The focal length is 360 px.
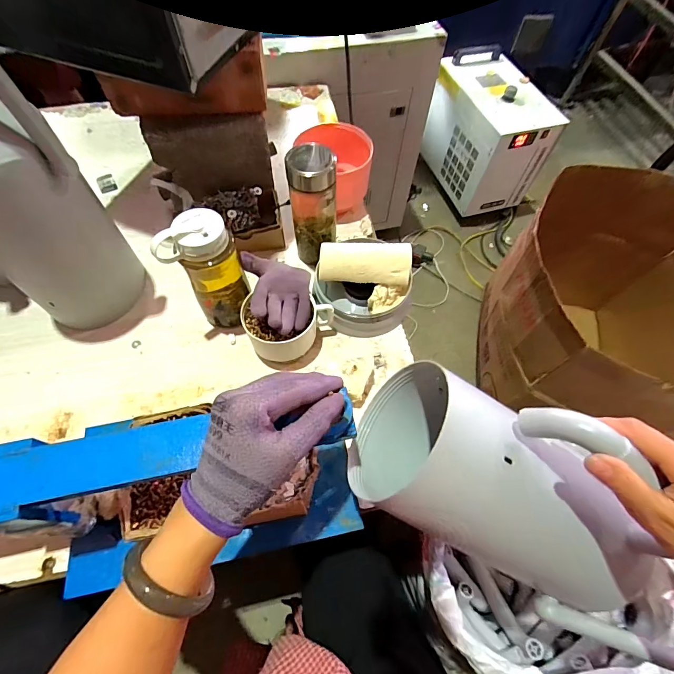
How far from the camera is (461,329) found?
1.38 meters

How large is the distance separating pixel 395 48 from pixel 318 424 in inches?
42.17

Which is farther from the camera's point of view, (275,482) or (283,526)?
(283,526)

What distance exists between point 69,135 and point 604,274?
1.69m

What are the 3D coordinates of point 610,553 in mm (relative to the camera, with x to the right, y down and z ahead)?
(270, 213, 359)

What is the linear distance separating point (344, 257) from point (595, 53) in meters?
2.50

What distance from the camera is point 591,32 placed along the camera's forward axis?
74.51 inches

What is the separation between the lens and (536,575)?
375mm

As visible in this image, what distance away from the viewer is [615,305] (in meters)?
1.35

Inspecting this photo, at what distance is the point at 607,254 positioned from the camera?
4.296 ft

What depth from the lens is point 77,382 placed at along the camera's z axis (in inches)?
21.69

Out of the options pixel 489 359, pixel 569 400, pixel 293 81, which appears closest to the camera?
pixel 569 400

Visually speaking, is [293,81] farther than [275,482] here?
Yes

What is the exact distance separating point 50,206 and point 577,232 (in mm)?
1587

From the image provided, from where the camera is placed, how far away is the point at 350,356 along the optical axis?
1.917ft

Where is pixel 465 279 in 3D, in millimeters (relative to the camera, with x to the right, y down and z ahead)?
(530, -237, 1499)

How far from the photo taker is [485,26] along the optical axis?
6.027 ft

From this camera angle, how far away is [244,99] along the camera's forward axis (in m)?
0.55

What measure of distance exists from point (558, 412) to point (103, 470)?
0.42 metres

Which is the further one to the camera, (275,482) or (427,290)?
(427,290)

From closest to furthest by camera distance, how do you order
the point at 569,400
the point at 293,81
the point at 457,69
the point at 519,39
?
the point at 569,400
the point at 293,81
the point at 457,69
the point at 519,39

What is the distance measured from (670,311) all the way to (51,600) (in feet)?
5.23

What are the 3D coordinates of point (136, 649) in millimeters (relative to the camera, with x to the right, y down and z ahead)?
(-133, 208, 242)
